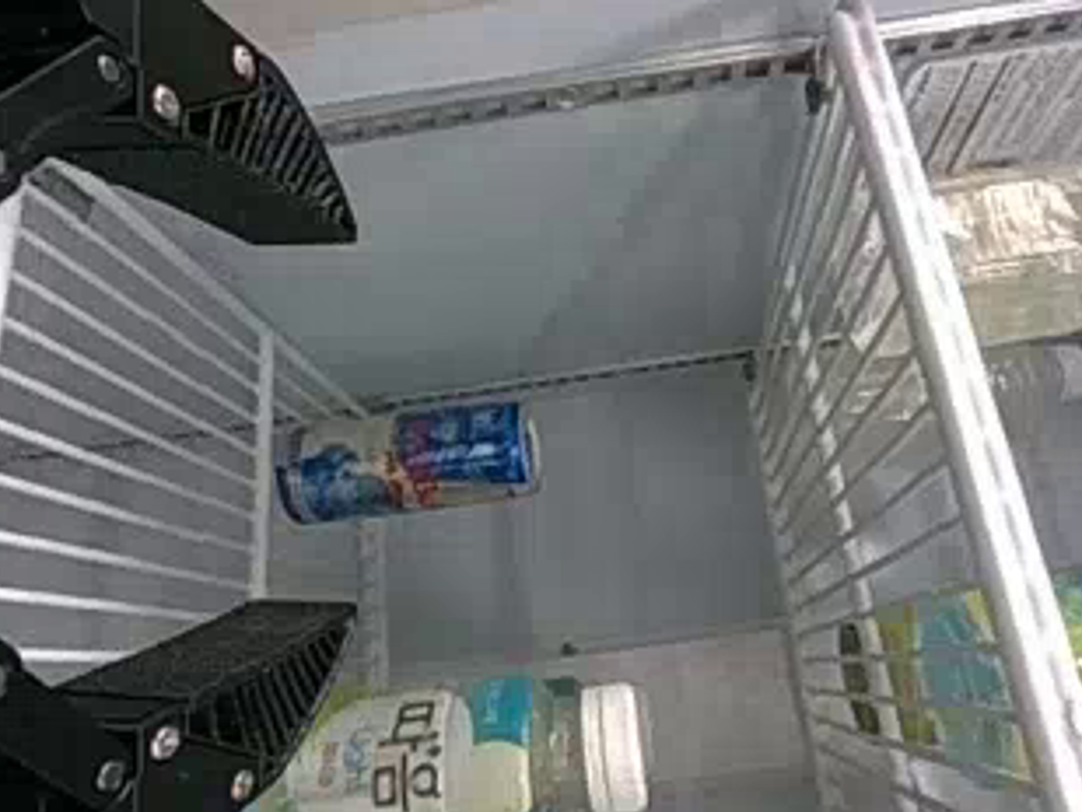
the can at pixel x=383, y=463_width: 0.052 metres
the can at pixel x=383, y=463 longest dimension: 0.134 metres
camera-to-can at pixel x=383, y=463 distance: 0.391 metres
